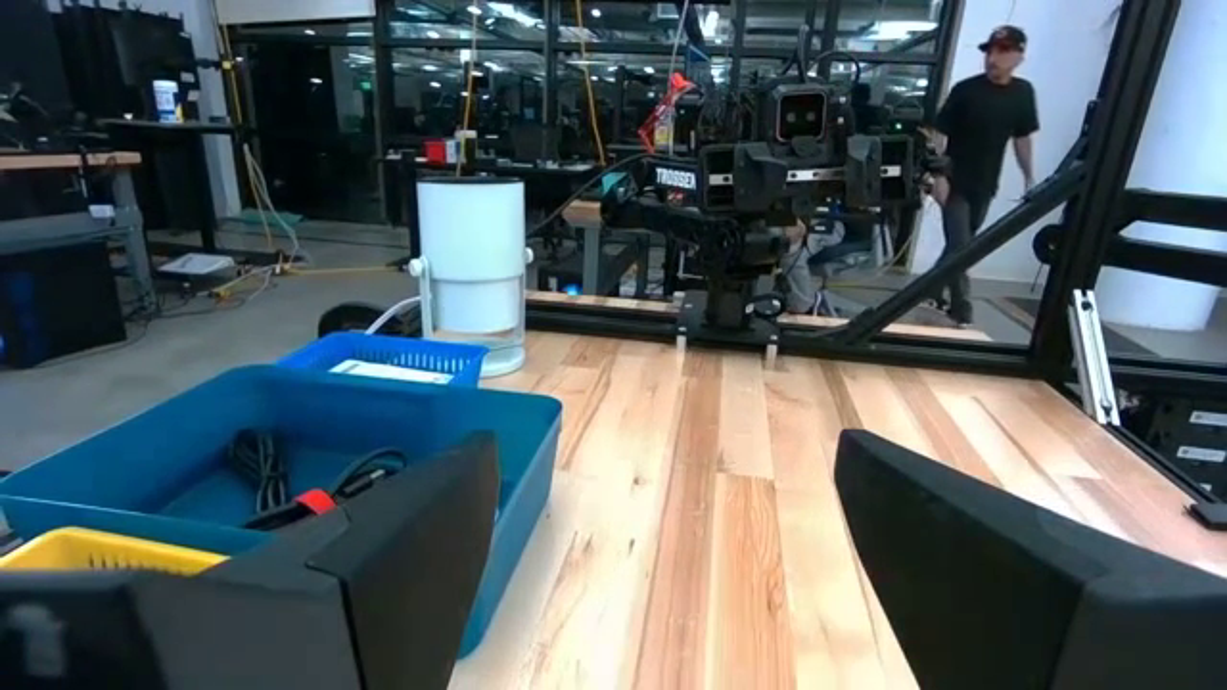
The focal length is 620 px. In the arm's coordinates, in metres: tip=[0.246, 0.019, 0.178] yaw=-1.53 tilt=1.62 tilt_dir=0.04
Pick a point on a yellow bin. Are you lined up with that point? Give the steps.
Yellow bin: at (73, 547)
Spot straight below the gripper: below the picture
Offset right in the picture ~ -0.249 m
Offset up in the picture ~ 0.139 m
Picture right, in the arm's axes = (cos(yaw), sin(yaw)) = (cos(-1.53), sin(-1.53)) = (0.041, -0.999)
Picture up, in the arm's axes = (-sin(yaw), cos(yaw)) = (0.999, 0.041)
Move = offset right * picture right + offset up * picture up = -0.249 * (0.041, -0.999) + 0.139 * (0.999, 0.041) = (0.129, 0.254) m
Target = tip + move = (0.246, 0.019) + (0.129, 0.254) = (0.375, 0.273) m
Distance to move = sqrt(0.129**2 + 0.254**2) = 0.285 m
Lined up (within 0.02 m)? 0.285 >= 0.02, so no
